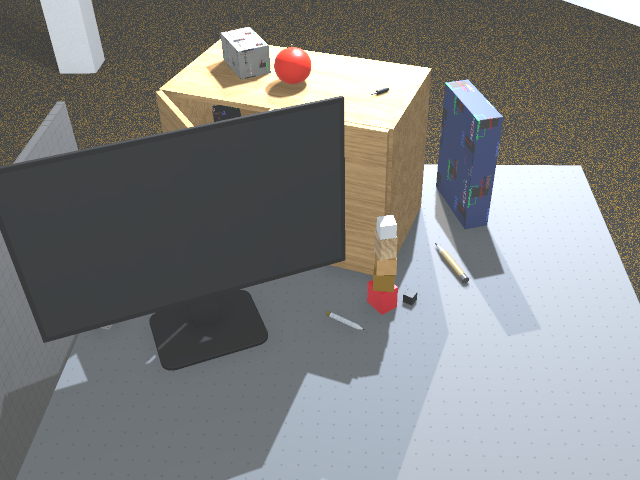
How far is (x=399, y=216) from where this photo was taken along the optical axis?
1.592m

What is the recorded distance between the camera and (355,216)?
1.517 metres

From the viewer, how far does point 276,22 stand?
473.2cm

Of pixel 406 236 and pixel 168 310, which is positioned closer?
pixel 168 310

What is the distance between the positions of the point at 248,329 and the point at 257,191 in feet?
1.020

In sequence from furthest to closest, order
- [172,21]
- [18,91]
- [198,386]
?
[172,21], [18,91], [198,386]

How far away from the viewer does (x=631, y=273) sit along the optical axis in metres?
2.710

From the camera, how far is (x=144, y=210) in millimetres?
1258

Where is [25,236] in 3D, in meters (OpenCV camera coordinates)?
(-0.493, -0.006, 1.202)

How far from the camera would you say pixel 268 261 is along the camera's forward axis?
143.2 centimetres

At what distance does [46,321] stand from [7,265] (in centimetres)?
36.1

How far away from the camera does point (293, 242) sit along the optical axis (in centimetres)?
142.7

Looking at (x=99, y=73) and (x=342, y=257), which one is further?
(x=99, y=73)

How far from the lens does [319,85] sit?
1.526 metres

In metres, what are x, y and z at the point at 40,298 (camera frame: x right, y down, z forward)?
(-0.500, 0.105, 1.285)

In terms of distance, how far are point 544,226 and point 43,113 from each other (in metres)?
2.985

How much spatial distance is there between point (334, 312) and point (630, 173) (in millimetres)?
2243
